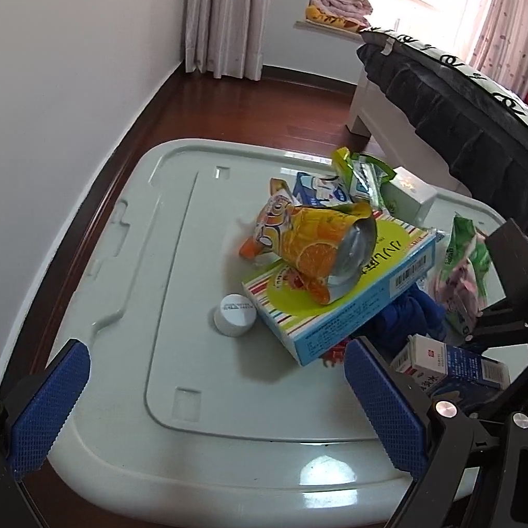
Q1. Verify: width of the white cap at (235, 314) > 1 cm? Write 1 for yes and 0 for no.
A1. 1

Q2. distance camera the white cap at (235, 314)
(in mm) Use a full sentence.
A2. The white cap at (235, 314) sits 244 mm from the camera.

